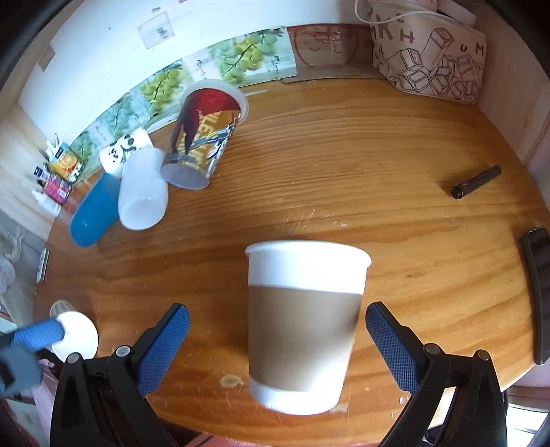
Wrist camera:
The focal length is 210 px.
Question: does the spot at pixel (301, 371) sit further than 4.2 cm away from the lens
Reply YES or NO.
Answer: YES

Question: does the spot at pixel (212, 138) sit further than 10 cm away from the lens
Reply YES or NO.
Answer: YES

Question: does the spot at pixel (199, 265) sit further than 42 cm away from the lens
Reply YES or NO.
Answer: NO

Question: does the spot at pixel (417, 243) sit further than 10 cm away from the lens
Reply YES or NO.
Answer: YES

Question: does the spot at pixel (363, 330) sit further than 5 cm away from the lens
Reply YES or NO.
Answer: YES

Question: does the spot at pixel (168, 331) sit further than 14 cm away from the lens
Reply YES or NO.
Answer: NO

